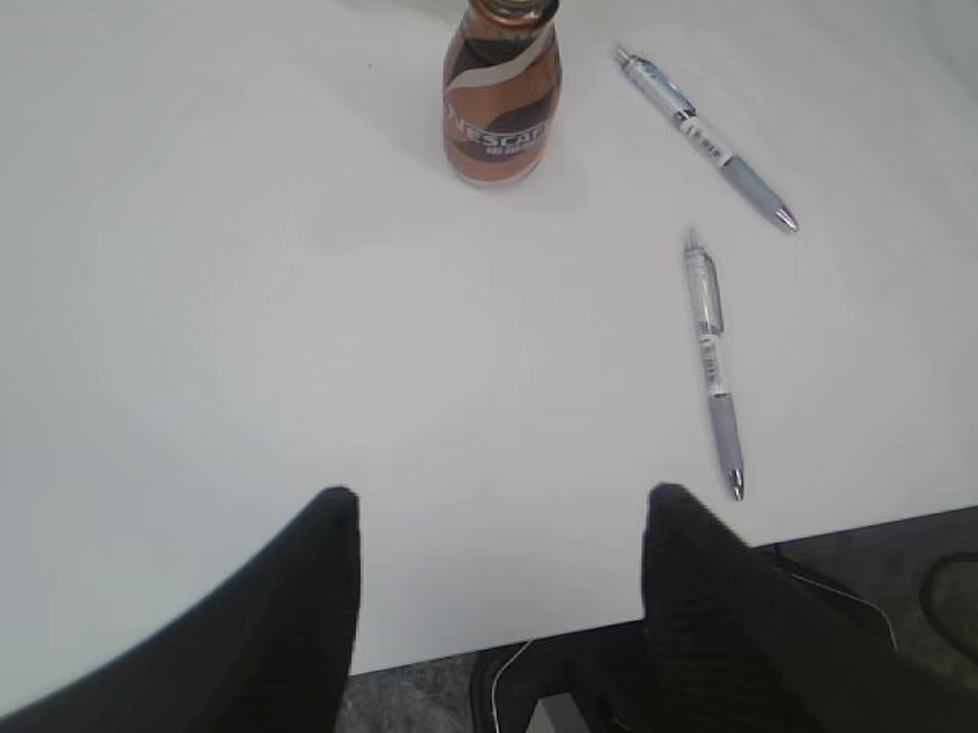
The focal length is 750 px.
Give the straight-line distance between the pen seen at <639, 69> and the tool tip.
0.384 m
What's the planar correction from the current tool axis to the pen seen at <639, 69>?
right 0.083 m, up 0.063 m
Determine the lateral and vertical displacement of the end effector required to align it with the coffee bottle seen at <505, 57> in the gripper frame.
right 0.002 m, up 0.071 m
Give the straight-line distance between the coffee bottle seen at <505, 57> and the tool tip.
0.247 m
